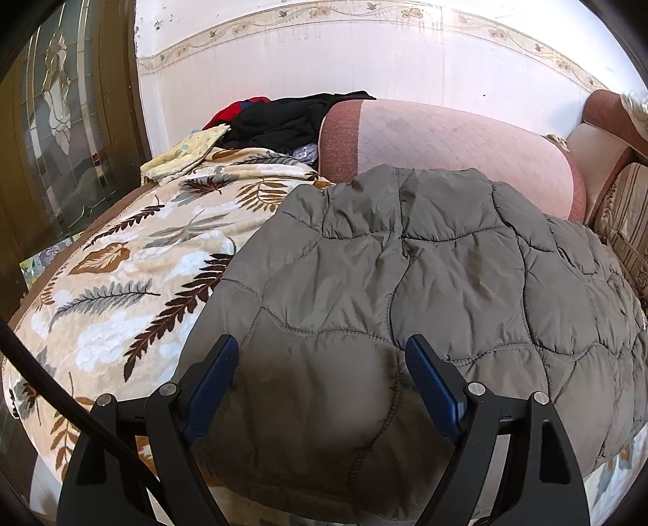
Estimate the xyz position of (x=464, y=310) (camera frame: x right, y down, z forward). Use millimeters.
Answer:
(86, 24, 134)

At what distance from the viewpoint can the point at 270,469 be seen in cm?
9.0

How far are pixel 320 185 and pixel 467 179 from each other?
1.260ft

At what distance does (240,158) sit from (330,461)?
67.2 centimetres

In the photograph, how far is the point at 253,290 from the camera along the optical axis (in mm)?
173

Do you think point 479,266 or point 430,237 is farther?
point 430,237

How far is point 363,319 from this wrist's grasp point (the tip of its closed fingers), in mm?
33

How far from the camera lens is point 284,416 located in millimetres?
111

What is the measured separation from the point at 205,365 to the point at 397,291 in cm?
12.1

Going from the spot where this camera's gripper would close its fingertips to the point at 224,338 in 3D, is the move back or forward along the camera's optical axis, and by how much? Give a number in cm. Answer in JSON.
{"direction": "back", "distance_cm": 2.4}

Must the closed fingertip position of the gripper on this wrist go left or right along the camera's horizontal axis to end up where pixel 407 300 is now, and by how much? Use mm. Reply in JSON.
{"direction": "right", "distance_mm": 54}

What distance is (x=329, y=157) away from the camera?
571 mm

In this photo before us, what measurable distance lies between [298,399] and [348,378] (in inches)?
1.14

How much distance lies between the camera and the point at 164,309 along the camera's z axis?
0.255 meters

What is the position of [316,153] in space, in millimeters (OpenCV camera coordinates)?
(-16, -309, 609)

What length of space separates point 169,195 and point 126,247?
0.686ft

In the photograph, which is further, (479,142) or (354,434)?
(479,142)

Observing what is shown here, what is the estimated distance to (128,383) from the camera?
0.176m

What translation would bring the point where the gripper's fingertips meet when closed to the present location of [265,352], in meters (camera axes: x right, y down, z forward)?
(-0.034, 0.013, 0.008)

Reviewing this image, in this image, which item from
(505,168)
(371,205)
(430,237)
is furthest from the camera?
(505,168)

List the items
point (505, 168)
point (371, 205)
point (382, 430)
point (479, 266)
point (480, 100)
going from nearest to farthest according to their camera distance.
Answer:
1. point (382, 430)
2. point (479, 266)
3. point (371, 205)
4. point (505, 168)
5. point (480, 100)

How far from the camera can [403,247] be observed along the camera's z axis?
18.3 centimetres

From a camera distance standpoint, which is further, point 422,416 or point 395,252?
point 395,252

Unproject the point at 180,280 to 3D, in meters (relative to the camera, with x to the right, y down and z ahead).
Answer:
(-0.182, 0.012, 0.281)

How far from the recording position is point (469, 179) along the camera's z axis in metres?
0.191

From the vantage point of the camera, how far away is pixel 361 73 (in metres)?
0.614

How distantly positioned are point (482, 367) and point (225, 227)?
38.3 cm
